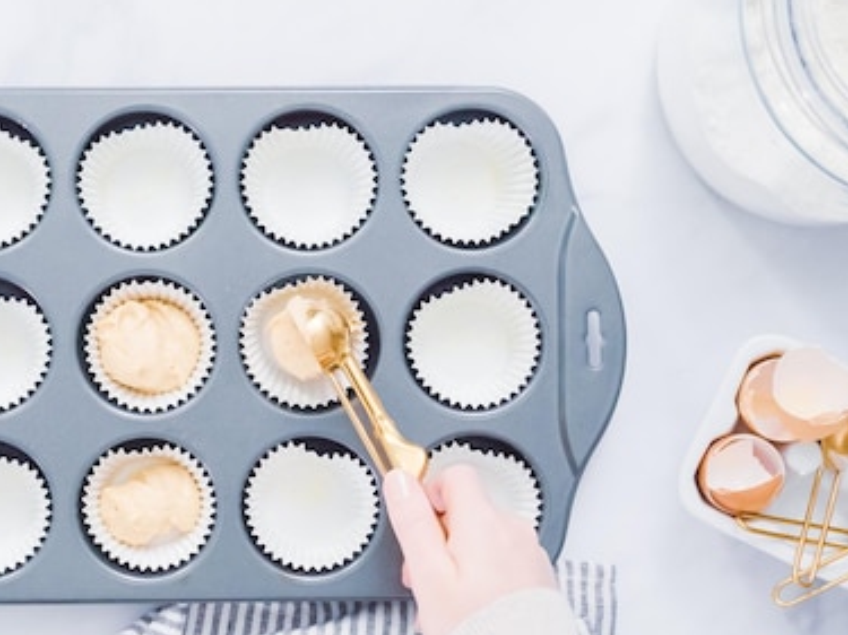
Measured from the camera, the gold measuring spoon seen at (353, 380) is 96.2 cm away.
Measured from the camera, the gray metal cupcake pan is 97.7 cm away.
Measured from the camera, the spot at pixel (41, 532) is 99.8 cm away.
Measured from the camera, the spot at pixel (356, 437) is 98.1 cm away.
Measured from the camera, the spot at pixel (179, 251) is 97.7 cm away.
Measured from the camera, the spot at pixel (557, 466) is 97.7 cm away.
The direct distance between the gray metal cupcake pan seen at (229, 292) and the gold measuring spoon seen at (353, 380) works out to 7.6 cm.
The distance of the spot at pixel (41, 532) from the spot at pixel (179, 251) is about 15.8 cm.
